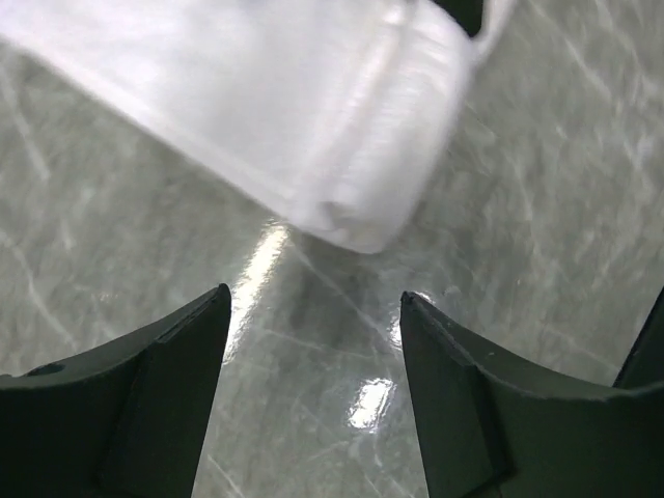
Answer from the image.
Prompt: Guess how far the spot at [455, 87] is from the lens.
Response: 196 mm

Prompt: The spot at [628, 174] nearer to the lens than the spot at [74, 419]?
Response: no

Prompt: camera to the spot at [185, 286] distance pls
Response: 245 mm

Prompt: For this image, determine the depth of the spot at [269, 433].
Response: 246 mm

